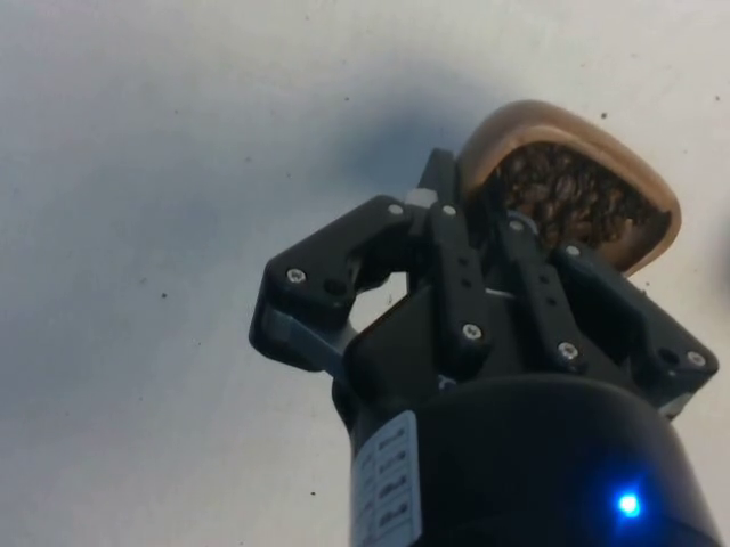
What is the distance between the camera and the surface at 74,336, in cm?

About 36.4 centimetres.

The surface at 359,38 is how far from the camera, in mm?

About 293 millimetres.

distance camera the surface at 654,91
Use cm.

About 31.8 centimetres.

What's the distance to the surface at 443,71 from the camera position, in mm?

About 304 millimetres.

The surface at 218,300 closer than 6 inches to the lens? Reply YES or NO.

NO.

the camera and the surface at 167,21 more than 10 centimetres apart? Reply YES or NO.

YES.

